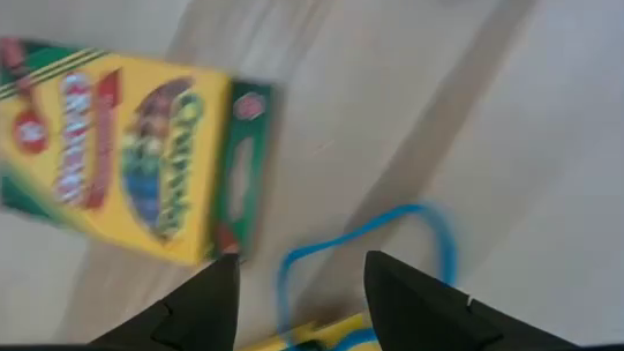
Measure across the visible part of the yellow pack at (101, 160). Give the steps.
Real size ≈ 6.9 cm
Edges: (90, 232), (118, 54)
Size in the image = sqrt((118 - 90)^2 + (232 - 54)^2) = 180 px
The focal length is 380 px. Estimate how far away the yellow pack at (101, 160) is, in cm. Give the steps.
Depth = focal length * real size / size in the image = 380 * 6.9 / 180 = 14.6 cm
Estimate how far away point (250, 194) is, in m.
0.14
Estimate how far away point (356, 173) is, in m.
0.13
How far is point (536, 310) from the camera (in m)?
0.12
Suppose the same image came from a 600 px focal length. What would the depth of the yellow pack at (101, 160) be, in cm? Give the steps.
Depth = focal length * real size / size in the image = 600 * 6.9 / 180 = 23.0 cm
